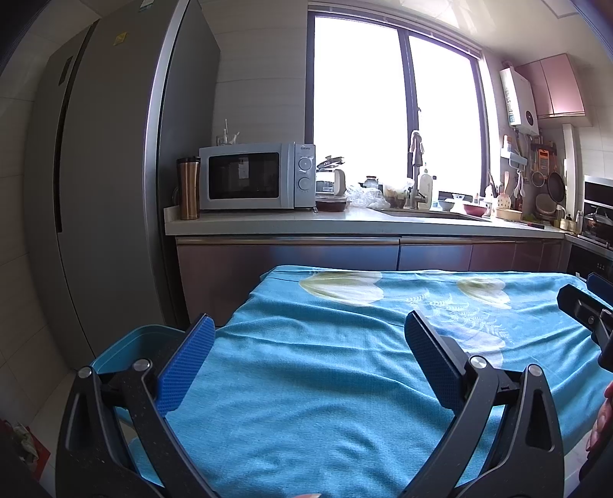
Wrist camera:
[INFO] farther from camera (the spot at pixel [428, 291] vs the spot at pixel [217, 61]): spot at pixel [217, 61]
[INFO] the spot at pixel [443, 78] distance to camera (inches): 47.2
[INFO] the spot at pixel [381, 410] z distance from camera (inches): 6.6
